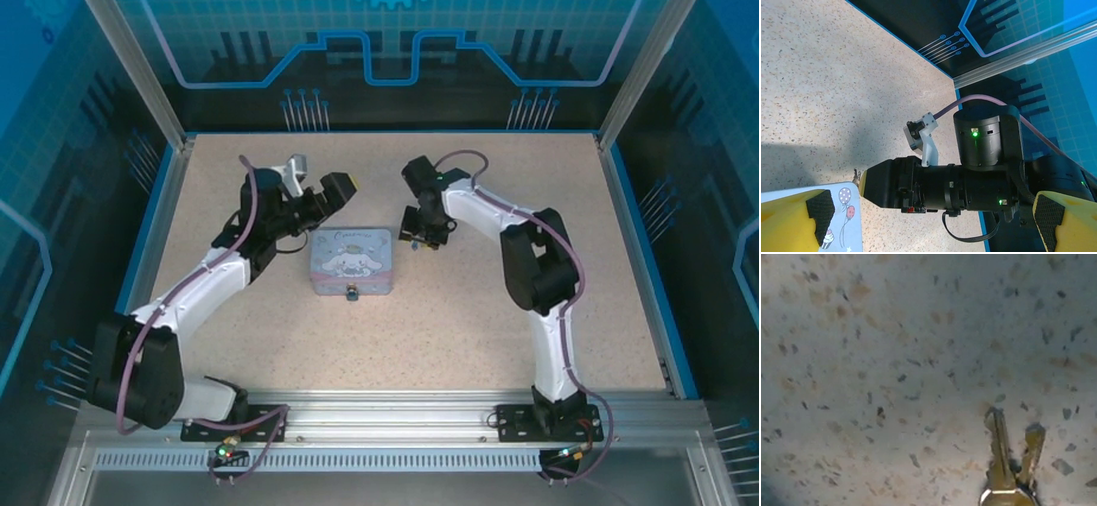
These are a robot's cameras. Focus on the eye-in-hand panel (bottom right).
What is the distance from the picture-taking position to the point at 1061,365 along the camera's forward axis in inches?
3.88

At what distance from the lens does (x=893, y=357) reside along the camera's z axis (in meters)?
0.111

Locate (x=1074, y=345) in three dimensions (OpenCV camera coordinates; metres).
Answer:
(0.030, -0.007, 0.097)

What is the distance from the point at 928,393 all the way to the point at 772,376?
0.135 ft

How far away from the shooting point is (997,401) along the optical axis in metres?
0.106

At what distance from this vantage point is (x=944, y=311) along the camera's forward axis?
0.105 m

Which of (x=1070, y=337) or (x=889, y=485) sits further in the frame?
(x=889, y=485)

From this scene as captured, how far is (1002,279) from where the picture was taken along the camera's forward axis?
3.88 inches

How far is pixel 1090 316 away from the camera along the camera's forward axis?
0.094m

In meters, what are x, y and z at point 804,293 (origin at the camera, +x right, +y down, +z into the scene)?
(-0.028, -0.020, 0.115)

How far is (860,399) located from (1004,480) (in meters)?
0.040

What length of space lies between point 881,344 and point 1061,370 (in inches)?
1.60

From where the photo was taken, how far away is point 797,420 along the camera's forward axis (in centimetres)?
12.5

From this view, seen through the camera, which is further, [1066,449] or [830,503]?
[830,503]

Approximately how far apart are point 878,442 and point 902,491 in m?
0.014

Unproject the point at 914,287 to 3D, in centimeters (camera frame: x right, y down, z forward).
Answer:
(-0.3, -2.0, 10.5)

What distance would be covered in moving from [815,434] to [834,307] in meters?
0.034

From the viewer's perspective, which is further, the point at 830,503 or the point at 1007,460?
the point at 830,503

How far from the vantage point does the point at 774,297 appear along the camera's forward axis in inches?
4.63

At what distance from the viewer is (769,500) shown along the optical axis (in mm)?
136

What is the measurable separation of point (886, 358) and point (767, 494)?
0.056 meters
